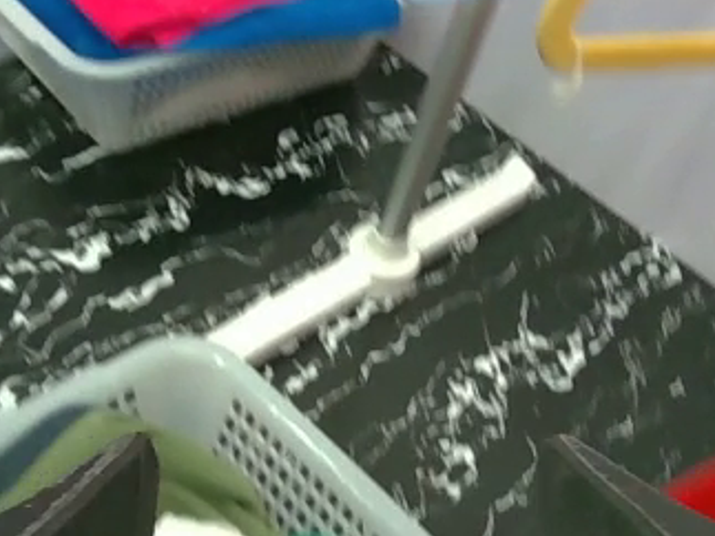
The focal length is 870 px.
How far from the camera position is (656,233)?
2.565 ft

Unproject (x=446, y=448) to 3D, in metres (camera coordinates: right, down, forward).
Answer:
(0.060, 0.122, 0.578)

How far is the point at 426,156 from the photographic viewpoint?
1.925ft

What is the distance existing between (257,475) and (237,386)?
0.052 meters

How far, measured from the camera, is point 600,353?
2.201ft

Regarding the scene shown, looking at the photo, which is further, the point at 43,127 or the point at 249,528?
the point at 43,127

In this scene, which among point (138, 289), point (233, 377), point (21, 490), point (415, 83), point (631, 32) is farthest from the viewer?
point (415, 83)

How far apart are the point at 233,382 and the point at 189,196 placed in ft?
0.915

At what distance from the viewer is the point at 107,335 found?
23.13 inches

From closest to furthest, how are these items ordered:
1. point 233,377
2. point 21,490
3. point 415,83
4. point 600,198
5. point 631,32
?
point 21,490
point 233,377
point 631,32
point 600,198
point 415,83

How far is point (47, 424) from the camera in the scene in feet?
1.330

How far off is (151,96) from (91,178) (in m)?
0.081

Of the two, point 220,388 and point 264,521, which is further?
point 220,388

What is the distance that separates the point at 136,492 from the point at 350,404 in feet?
1.503

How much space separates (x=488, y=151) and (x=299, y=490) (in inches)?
18.15

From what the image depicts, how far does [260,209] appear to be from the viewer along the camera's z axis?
0.704m

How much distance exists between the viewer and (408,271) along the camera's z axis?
2.142 ft

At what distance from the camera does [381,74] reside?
34.55 inches

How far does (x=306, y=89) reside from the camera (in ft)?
2.690

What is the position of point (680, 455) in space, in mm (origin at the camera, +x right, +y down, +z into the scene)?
(233, 135, 616)

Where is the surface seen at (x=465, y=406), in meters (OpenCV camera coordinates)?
(0.076, 0.098, 0.608)

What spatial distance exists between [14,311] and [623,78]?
0.519 meters

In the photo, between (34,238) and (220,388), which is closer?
(220,388)
